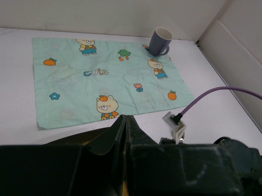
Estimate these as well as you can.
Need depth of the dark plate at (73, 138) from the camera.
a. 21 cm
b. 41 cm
b. 41 cm
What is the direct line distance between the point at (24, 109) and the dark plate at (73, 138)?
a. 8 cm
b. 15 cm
b. 15 cm
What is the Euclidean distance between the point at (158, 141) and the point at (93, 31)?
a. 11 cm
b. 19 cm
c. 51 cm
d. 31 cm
c. 51 cm
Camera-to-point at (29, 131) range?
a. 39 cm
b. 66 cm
a. 39 cm
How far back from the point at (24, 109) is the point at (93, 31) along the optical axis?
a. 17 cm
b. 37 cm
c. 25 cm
c. 25 cm
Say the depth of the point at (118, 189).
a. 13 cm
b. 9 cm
b. 9 cm
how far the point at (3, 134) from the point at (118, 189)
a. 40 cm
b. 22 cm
a. 40 cm
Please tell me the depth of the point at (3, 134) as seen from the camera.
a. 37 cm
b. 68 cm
a. 37 cm
